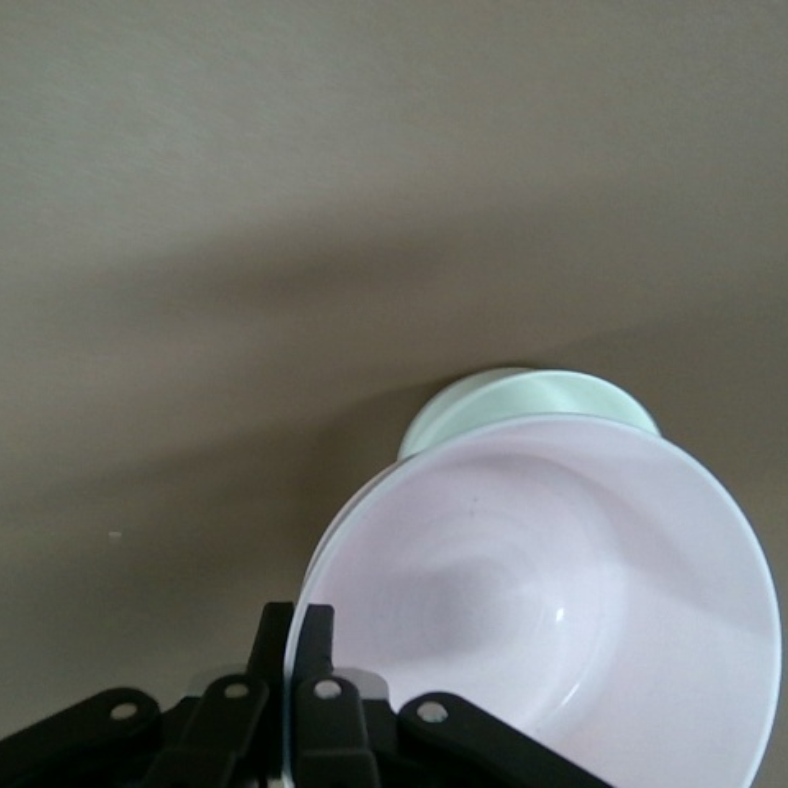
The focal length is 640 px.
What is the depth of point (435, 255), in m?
0.268
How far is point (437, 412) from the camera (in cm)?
28.4
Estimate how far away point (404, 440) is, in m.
0.293
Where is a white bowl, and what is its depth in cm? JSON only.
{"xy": [529, 575], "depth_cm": 19.0}
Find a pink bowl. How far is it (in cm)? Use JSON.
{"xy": [552, 598], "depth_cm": 19.0}
